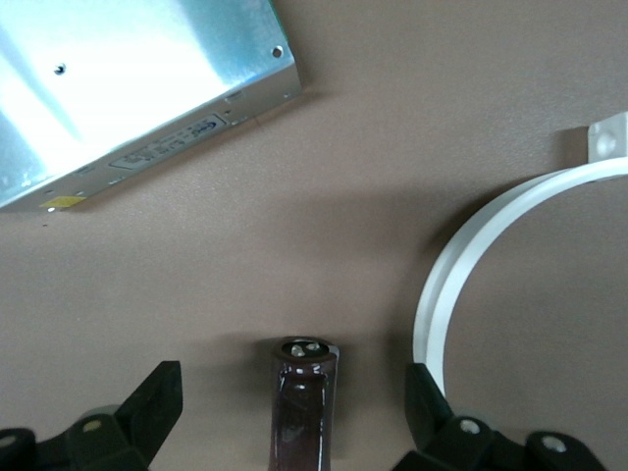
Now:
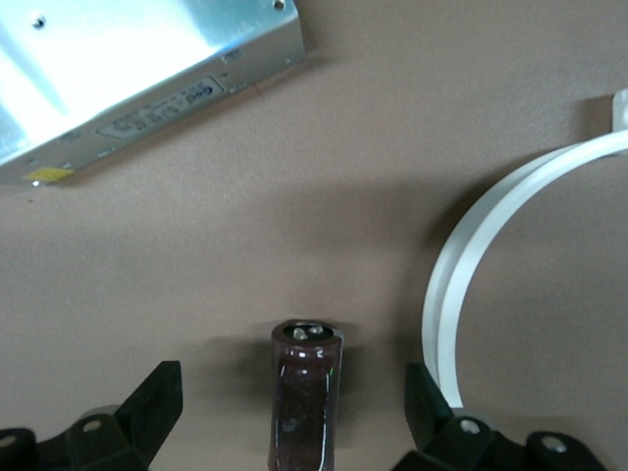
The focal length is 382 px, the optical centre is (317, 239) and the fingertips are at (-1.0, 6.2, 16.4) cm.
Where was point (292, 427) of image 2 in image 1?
[291, 438]
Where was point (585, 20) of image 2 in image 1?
[560, 58]
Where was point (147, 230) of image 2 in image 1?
[154, 252]
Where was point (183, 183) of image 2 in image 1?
[188, 209]
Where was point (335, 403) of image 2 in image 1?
[331, 413]
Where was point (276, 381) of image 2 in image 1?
[275, 394]
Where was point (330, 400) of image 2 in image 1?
[326, 412]
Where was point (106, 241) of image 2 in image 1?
[115, 263]
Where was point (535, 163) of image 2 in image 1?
[518, 188]
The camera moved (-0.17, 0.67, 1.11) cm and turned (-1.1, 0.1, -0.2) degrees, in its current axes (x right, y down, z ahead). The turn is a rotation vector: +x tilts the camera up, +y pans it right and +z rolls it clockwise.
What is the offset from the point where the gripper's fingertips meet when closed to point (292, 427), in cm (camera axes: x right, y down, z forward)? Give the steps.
Same point in image 1: (291, 438)
Lens distortion: small
With the camera's turn undone = (291, 438) rotated by (1.1, -0.1, 0.2) degrees = (290, 429)
Disparity in x = 290 - 292 = -2 px, too small to triangulate
Depth by eye ~ 15.3 cm
Right of the camera = (x - centre x) * depth / focal length = (292 - 317) * 15.3 / 382 = -1.0 cm
Down from the camera = (y - centre y) * depth / focal length = (427 - 239) * 15.3 / 382 = 7.5 cm
Offset = (right, down, depth) - fingertips = (-1.0, 7.5, 15.3) - (-1.0, 6.2, 16.4) = (0.0, 1.3, -1.1) cm
Would closing now pinch that exact spot? maybe
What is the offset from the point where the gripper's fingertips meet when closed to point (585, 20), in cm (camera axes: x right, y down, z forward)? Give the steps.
Same point in image 1: (560, 58)
Lens distortion: small
With the camera's turn undone = (560, 58) rotated by (1.1, -0.1, 0.2) degrees = (562, 50)
Disparity in y = 50 - 20 = 30 px
Pixels from centre = 50 - 239 = -189 px
Depth = (focal length * move down - pixels from centre * move ahead) / disparity = (382 * 0.67 - (-189) * 1.11) / 30 = (255.94 - (-209.79)) / 30 = 465.73 / 30 = 15.5 cm
Right of the camera ~ 11.0 cm
Down from the camera ~ -9.0 cm
Offset = (right, down, depth) - fingertips = (11.0, -9.0, 15.5) - (-1.0, 6.2, 16.4) = (12.0, -15.2, -0.9) cm
Would closing now pinch that exact spot? no
